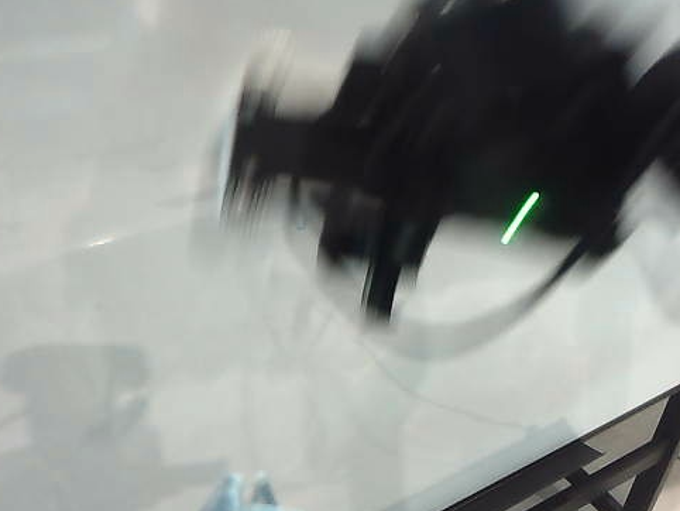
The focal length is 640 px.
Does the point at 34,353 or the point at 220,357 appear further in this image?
the point at 220,357

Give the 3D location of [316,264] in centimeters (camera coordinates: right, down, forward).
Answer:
(-1.8, 0.7, 49.5)

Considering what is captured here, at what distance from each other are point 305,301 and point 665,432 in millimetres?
765

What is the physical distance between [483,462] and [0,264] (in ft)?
1.926

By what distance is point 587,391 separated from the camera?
816 mm

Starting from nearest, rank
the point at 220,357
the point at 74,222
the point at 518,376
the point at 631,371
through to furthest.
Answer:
the point at 74,222, the point at 220,357, the point at 518,376, the point at 631,371

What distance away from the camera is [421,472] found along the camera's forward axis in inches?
27.77

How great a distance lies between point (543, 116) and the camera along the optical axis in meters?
0.253

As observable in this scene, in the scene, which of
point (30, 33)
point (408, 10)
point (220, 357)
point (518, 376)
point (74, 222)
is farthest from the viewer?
point (518, 376)

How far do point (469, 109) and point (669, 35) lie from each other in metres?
0.418

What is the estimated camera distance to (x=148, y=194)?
0.397m

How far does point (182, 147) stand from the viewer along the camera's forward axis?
394 mm

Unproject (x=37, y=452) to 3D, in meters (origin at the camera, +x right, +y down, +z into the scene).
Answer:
(-0.212, 0.138, 0.443)

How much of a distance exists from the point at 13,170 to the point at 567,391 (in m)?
0.667

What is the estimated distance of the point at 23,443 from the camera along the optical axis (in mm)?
433

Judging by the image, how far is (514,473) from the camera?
81.8cm

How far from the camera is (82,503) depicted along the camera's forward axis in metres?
0.484

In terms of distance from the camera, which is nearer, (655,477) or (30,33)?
(30,33)

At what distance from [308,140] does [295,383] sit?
291 millimetres

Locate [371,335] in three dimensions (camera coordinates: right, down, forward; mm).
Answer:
(28, 70, 564)

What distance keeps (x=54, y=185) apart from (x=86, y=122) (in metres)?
0.042

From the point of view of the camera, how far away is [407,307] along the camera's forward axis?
1.875 feet

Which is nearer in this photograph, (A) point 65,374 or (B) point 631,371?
(A) point 65,374
